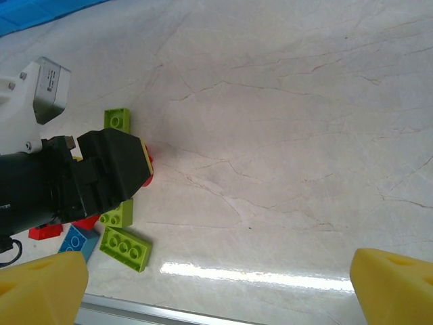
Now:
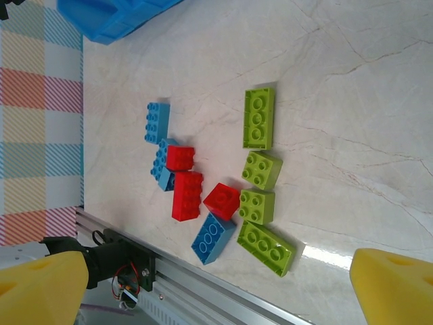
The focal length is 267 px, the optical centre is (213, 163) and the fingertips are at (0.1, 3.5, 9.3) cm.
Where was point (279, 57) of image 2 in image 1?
[133, 84]
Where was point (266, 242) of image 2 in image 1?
[126, 244]
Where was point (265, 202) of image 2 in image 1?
[123, 207]
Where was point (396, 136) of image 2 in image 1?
[214, 145]
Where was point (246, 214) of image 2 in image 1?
[106, 221]
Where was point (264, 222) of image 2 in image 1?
[123, 225]
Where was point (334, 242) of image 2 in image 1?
[180, 233]
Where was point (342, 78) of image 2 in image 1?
[179, 103]
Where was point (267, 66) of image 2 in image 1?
[124, 90]
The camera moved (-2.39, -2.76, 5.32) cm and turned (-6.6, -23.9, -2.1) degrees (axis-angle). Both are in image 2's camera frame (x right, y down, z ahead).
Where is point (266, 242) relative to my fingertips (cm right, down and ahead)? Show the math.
Same point in image 1: (126, 244)
Lens distortion: small
With the camera's turn undone = (126, 244) rotated by (6.6, 23.9, 2.1) degrees = (239, 207)
Parallax in y = 207 − 242 = -35 px
Pixels from centre = 207 − 163 = 44 px
Depth = (focal length × move down − pixels from centre × move ahead) / parallax = (267 × (-2.76) − 44 × 5.32) / (-35) = (-736.92 − 234.08) / (-35) = -971 / (-35) = 27.7 cm
Right of the camera = (x − centre x) × depth / focal length = (266 − 213) × 27.7 / 267 = 5.5 cm
Down from the camera = (y − centre y) × depth / focal length = (242 − 163) × 27.7 / 267 = 8.2 cm
Offset = (right, down, depth) − fingertips = (5.5, 8.2, 27.7) − (0.1, 3.5, 9.3) = (5.4, 4.7, 18.4) cm
If I closed now, would that point be between the fingertips? no
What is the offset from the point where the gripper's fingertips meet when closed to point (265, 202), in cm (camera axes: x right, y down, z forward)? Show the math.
Same point in image 1: (123, 207)
Lens distortion: small
With the camera's turn undone = (123, 207) rotated by (6.6, 23.9, 2.1) degrees = (237, 173)
Parallax in y = 173 − 202 = -29 px
Pixels from centre = 173 − 163 = 10 px
Depth = (focal length × move down − pixels from centre × move ahead) / parallax = (267 × (-2.76) − 10 × 5.32) / (-29) = (-736.92 − 53.2) / (-29) = -790.12 / (-29) = 27.2 cm
Right of the camera = (x − centre x) × depth / focal length = (265 − 213) × 27.2 / 267 = 5.3 cm
Down from the camera = (y − centre y) × depth / focal length = (202 − 163) × 27.2 / 267 = 4.0 cm
Offset = (right, down, depth) − fingertips = (5.3, 4.0, 27.2) − (0.1, 3.5, 9.3) = (5.2, 0.5, 17.9) cm
If I closed now, would that point be between the fingertips? no
